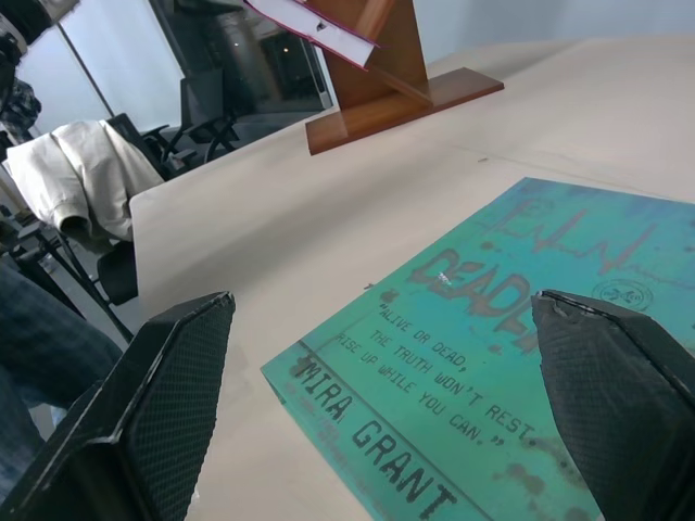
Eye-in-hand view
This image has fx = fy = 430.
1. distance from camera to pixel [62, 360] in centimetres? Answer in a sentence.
The range from the camera to pixel [62, 360] is 75.4 cm.
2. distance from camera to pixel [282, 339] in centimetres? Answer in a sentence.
The range from the camera to pixel [282, 339] is 30.0 cm.
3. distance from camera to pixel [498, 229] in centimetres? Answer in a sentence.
The range from the camera to pixel [498, 229] is 28.7 cm.
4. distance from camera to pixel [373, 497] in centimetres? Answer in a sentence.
The range from the camera to pixel [373, 497] is 16.6 cm.
